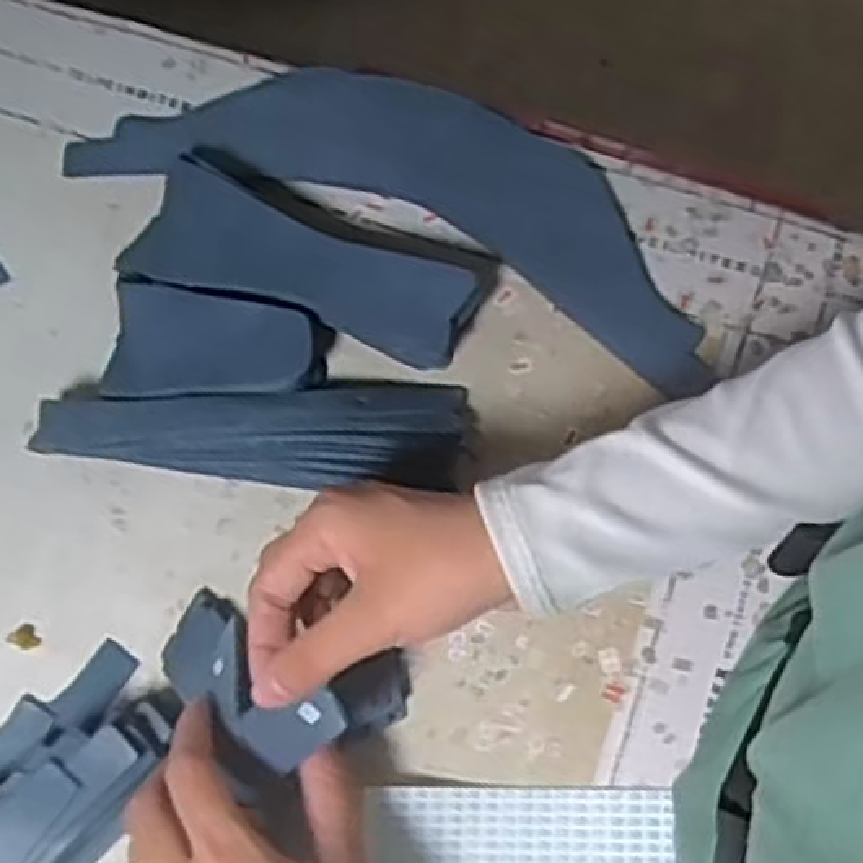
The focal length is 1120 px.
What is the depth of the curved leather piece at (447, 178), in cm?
53.2
